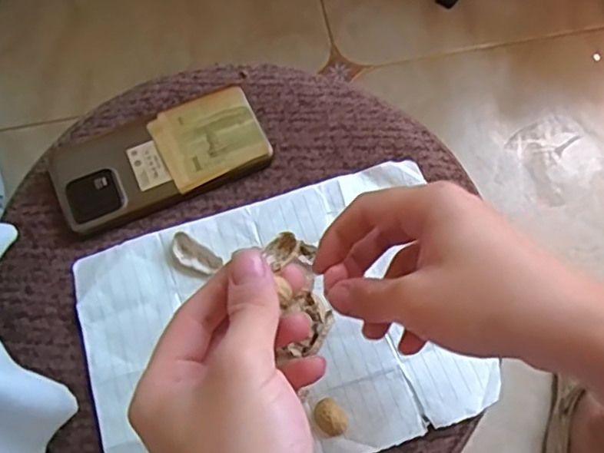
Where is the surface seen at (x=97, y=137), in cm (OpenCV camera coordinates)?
(-15.1, -6.6, 45.0)

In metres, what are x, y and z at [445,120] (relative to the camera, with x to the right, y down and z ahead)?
(0.212, -0.158, 0.899)

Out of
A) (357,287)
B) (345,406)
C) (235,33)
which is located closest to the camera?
(357,287)

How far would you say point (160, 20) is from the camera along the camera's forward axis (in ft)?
3.170

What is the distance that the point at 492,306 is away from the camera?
0.824 feet

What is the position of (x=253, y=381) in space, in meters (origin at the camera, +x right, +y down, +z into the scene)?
(-0.018, 0.058, 0.227)

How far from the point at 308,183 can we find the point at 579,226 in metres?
0.541

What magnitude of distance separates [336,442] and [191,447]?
0.535ft

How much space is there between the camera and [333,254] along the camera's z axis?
319 mm

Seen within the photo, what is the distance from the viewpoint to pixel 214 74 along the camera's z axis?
48.0 centimetres

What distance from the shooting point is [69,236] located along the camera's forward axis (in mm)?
427

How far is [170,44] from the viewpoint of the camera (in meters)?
0.943

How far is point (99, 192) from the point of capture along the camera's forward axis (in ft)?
1.402

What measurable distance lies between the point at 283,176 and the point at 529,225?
516 millimetres

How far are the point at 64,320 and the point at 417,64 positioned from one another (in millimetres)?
697

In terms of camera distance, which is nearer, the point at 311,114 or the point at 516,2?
the point at 311,114

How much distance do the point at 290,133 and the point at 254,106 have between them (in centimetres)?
3.7

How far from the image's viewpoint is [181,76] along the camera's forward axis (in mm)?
479

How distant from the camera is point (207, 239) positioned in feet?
1.372

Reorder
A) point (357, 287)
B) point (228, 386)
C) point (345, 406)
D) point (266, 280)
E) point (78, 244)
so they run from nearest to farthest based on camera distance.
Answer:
point (228, 386) < point (266, 280) < point (357, 287) < point (345, 406) < point (78, 244)

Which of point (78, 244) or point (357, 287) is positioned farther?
point (78, 244)

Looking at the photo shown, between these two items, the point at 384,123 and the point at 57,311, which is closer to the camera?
the point at 57,311

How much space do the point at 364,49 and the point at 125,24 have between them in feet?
1.265
